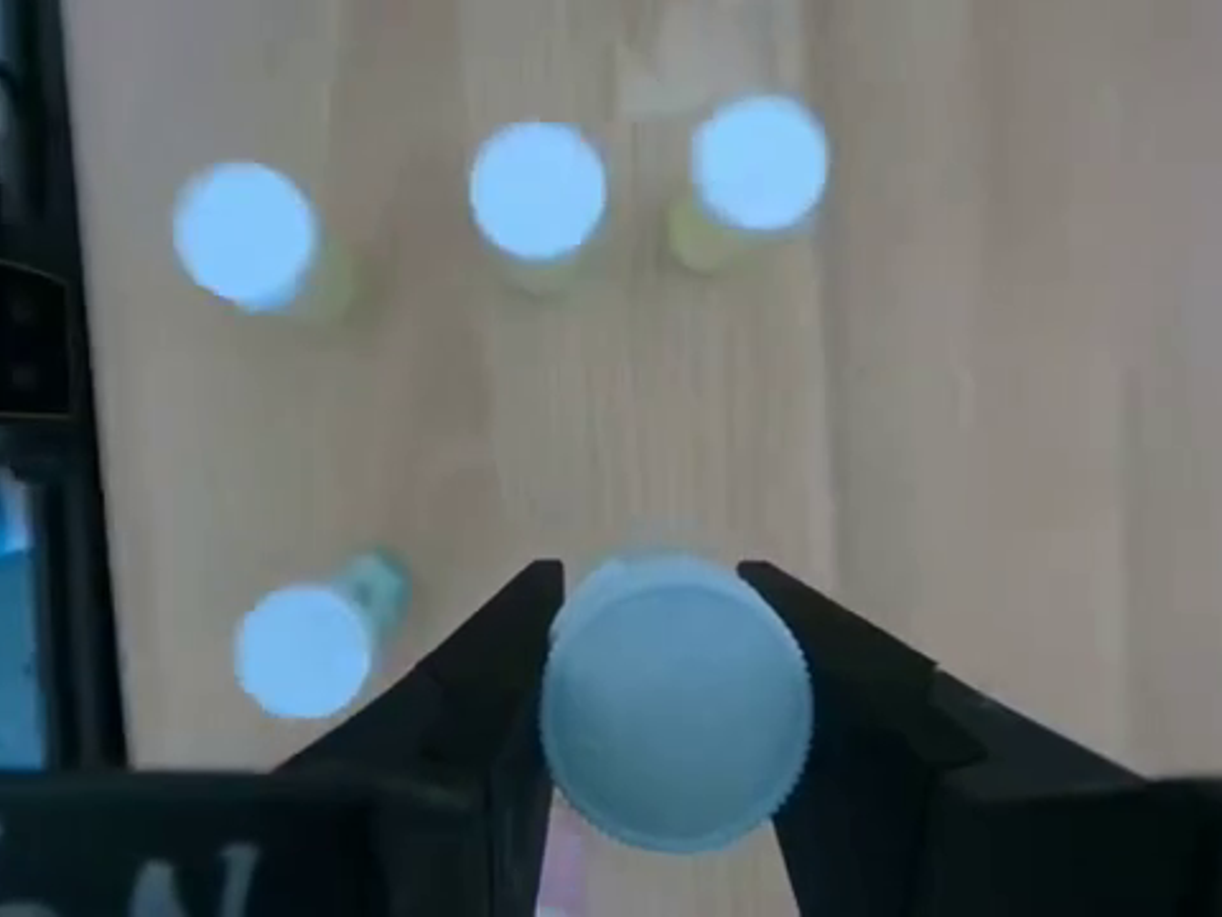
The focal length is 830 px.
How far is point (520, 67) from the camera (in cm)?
21.7
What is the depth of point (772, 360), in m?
0.222
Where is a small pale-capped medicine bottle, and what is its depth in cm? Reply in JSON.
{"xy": [673, 701], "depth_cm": 7.7}
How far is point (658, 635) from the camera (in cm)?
7.7
